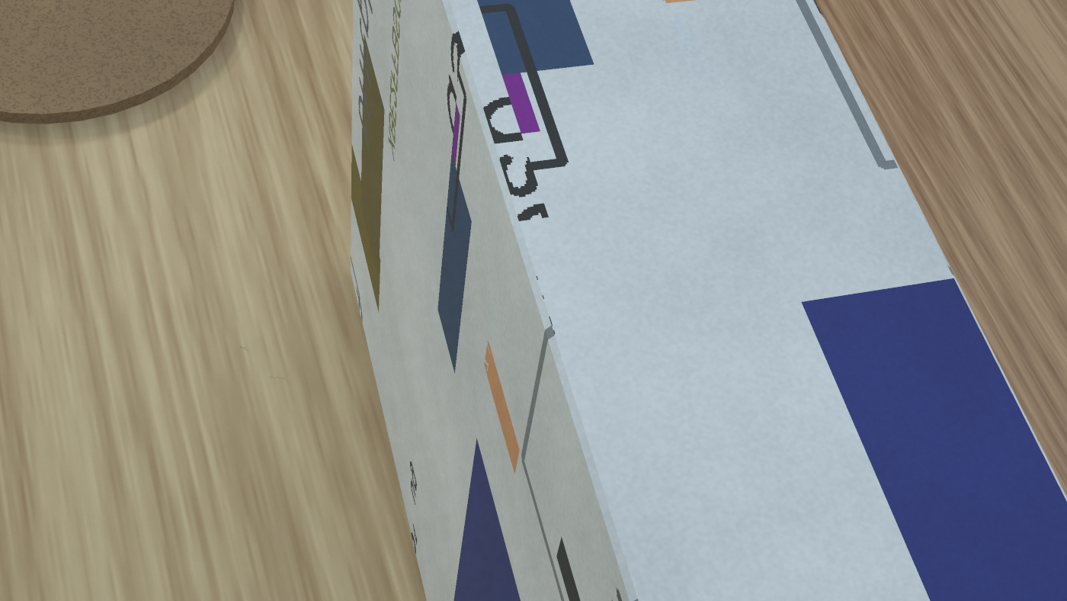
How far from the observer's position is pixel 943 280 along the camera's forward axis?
0.670 feet

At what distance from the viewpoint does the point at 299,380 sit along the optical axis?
1.227 feet

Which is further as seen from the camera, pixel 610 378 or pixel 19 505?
pixel 19 505

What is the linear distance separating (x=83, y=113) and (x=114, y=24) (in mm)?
33

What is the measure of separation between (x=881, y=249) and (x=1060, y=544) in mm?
46

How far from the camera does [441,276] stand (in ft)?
0.86

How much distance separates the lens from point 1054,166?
1.44m

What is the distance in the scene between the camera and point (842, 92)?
8.79 inches

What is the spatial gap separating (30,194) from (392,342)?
126mm

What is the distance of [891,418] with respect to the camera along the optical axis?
190mm

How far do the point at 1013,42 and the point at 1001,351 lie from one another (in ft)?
1.28

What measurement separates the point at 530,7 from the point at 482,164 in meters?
0.03

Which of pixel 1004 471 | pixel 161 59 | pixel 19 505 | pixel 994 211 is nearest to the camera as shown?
pixel 1004 471

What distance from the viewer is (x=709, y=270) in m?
0.20

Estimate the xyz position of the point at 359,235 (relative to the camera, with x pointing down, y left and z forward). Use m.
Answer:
(-0.016, 0.042, 0.365)

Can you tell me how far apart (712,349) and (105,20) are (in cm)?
29.3

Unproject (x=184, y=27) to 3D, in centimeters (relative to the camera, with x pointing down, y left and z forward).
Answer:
(-7.8, 10.0, 43.5)

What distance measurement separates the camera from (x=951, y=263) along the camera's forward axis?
1.35 metres

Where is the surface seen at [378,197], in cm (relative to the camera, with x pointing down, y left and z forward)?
(-2.2, 3.3, 32.4)

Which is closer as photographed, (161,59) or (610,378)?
(610,378)

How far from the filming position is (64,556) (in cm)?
34.1

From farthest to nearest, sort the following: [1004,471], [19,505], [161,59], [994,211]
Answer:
[994,211]
[161,59]
[19,505]
[1004,471]

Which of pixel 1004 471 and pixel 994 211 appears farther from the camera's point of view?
pixel 994 211
